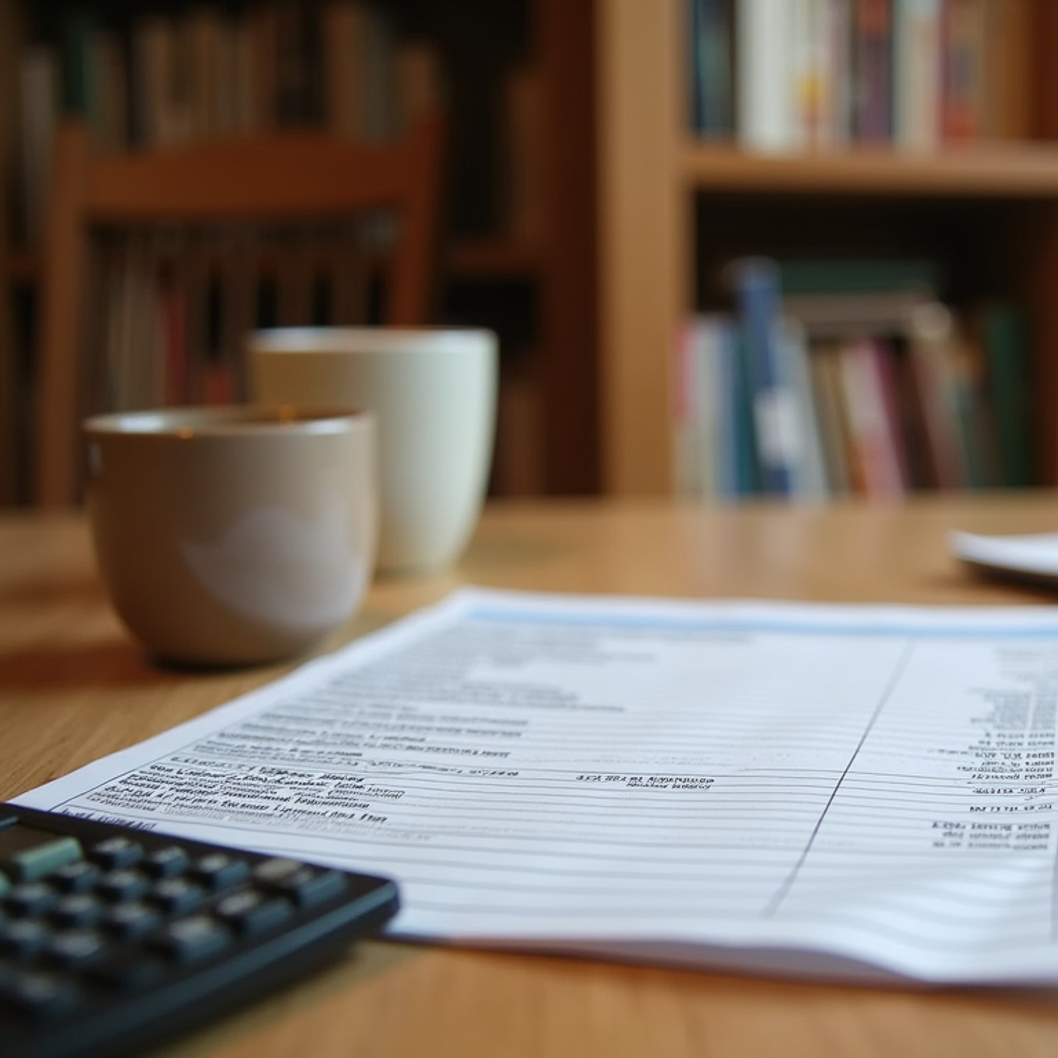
[request] Could you tell me whether the beige ceramic cup located at (233, 526) would fit into a gap 0.04 m wide?
[reply] No.
[request] Which of the two, the beige ceramic cup located at (233, 526) or the printed document located at (686, 783), is further from the camera?
[reply] The beige ceramic cup.
[request] How far into the scene is the calculator key located at (299, 880), counting from the camera in meters?
[reply] 0.358 m.
[request] What is the longest measurement of the calculator key located at (299, 880) in meters?
[reply] 0.017 m.
